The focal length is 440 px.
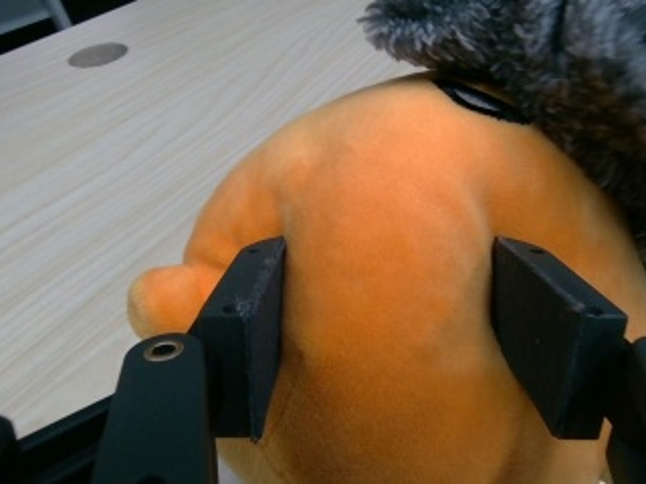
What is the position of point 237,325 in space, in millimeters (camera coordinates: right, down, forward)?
(-13, 13, 67)

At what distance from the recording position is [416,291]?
0.084 meters

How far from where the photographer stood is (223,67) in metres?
0.351

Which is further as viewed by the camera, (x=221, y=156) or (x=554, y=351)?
(x=221, y=156)

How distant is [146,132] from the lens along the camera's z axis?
11.57 inches

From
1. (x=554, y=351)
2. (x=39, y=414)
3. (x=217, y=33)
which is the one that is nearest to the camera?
(x=554, y=351)

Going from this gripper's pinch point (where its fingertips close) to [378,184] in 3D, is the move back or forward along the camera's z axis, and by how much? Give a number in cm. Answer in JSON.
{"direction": "back", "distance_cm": 2.3}

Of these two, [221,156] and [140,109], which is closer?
[221,156]

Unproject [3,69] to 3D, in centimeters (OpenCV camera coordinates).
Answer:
(-26.8, -14.5, 38.1)

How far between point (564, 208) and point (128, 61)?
0.378 metres

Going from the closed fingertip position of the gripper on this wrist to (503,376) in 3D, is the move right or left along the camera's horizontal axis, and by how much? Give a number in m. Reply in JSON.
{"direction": "right", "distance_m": 0.019}

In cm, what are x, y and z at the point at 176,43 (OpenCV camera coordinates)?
(-12.8, -17.5, 39.1)

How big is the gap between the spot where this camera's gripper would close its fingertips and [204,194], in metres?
0.159

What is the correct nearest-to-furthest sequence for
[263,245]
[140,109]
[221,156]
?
[263,245]
[221,156]
[140,109]

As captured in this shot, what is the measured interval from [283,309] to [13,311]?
16.9cm

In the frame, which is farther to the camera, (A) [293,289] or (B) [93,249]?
(B) [93,249]

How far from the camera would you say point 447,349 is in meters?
0.083

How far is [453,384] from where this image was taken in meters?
0.082

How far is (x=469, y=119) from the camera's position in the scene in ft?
0.324

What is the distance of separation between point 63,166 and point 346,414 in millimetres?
263

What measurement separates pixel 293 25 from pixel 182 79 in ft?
0.403

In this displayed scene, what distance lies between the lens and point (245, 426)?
0.232 feet

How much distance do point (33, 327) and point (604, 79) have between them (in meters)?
0.222

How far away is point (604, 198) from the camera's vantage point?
10.9 centimetres

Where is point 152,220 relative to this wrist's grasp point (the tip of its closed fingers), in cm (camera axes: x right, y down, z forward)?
(-10.6, -1.8, 12.1)

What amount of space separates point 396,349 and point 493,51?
0.076 meters

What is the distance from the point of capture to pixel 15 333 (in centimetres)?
19.1
